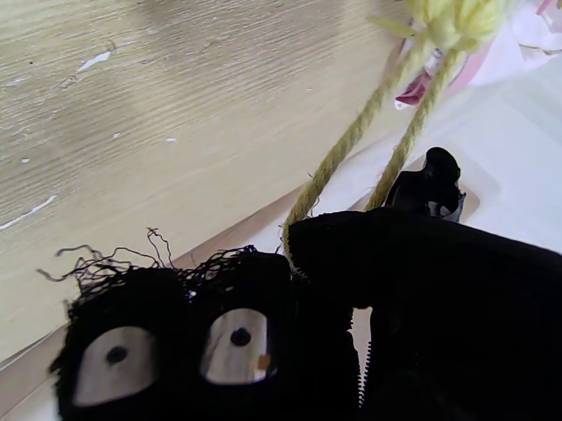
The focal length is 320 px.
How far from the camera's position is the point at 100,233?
271mm

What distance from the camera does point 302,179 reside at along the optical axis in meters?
0.44

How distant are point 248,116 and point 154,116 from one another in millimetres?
74

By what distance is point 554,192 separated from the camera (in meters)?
0.46

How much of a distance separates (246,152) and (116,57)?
15.0 cm

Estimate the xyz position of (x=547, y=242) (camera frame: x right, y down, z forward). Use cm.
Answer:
(38.5, 4.6, 42.6)

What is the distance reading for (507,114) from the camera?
0.52m

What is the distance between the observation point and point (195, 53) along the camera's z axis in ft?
0.56

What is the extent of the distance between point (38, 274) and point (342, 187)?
357mm

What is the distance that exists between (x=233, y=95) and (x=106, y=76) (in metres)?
0.08

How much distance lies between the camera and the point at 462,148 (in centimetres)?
49.7

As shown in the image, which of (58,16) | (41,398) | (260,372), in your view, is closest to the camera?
(260,372)

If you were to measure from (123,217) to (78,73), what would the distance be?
0.471ft

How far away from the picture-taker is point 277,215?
449 mm

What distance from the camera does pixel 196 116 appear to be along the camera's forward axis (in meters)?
0.21

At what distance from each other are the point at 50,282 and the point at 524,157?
64.2 cm

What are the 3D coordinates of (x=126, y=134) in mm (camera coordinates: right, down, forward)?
(-89, -44, 195)

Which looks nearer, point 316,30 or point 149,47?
point 149,47

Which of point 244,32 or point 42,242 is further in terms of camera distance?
point 42,242

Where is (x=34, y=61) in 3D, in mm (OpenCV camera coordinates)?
(-96, -59, 133)

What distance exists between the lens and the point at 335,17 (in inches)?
8.05

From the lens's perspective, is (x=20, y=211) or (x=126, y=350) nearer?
(x=126, y=350)

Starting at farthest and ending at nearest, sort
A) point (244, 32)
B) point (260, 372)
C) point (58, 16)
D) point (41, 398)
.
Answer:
point (41, 398) → point (244, 32) → point (58, 16) → point (260, 372)
